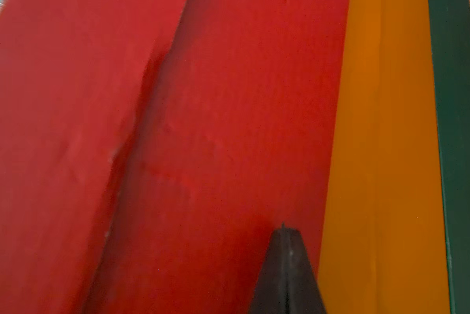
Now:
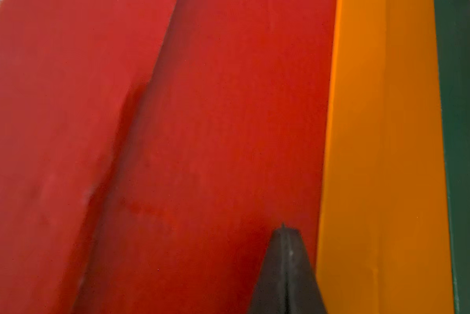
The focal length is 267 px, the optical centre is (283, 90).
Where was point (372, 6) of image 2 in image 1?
out of view
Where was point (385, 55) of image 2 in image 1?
[380, 30]
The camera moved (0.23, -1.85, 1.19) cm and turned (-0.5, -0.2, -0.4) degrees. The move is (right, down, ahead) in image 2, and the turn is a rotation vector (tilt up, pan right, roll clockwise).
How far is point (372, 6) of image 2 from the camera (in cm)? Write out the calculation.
Same point in image 1: out of view, so can't triangulate
Depth ≈ 16.7 cm
